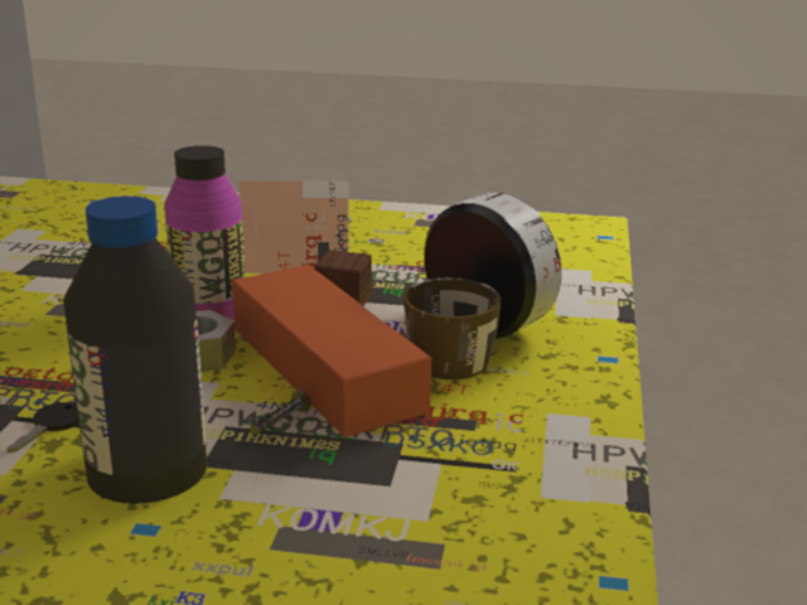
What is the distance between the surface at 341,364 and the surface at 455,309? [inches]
5
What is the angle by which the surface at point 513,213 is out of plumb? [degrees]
67
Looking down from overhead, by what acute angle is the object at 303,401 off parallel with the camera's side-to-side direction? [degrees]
54
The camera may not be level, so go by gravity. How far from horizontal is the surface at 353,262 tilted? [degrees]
1
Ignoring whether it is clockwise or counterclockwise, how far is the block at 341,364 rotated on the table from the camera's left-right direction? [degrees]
59
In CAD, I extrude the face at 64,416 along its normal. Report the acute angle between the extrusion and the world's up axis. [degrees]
1
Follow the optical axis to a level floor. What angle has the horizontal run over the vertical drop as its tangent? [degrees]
66
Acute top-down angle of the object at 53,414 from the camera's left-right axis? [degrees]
84
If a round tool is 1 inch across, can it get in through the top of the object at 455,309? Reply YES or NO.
YES
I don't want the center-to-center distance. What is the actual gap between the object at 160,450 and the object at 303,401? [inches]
1
